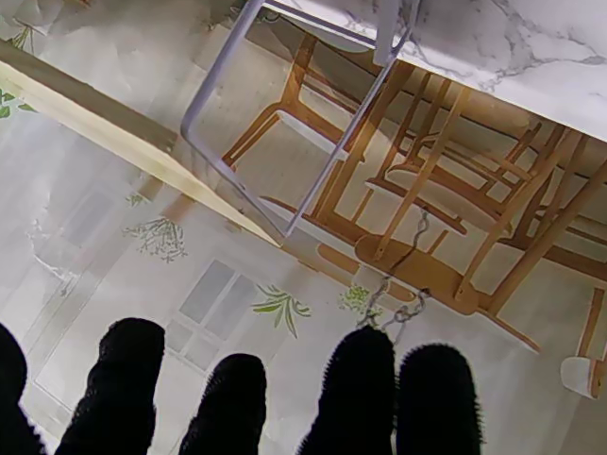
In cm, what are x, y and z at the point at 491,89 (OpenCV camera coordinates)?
(13.4, -10.1, 44.0)

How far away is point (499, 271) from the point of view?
793mm

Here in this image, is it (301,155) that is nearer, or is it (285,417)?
(285,417)

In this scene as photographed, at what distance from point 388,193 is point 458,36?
41.4cm

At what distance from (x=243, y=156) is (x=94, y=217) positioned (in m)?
0.247

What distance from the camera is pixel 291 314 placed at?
71.7 centimetres

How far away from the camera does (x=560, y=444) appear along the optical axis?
70.8 cm

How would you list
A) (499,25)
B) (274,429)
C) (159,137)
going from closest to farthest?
(159,137) → (499,25) → (274,429)

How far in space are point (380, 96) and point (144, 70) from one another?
36.0 centimetres

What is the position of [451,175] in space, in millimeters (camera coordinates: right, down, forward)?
(198, -70, 802)

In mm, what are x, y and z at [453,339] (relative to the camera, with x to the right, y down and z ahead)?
(192, 151, 746)

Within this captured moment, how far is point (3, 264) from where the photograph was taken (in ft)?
2.317

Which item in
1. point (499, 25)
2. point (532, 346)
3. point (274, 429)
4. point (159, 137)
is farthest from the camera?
point (532, 346)

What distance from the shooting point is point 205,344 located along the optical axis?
684 mm

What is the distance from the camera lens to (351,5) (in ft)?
1.360

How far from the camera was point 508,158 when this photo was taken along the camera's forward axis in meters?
0.809

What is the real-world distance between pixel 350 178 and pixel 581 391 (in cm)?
40.1

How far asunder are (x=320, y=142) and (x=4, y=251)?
1.678ft

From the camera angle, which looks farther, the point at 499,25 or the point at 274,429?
the point at 274,429

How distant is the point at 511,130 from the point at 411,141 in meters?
0.132

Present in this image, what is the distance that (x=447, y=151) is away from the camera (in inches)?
31.72

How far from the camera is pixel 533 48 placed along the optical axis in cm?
36.9

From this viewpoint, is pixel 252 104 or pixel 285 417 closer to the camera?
pixel 285 417
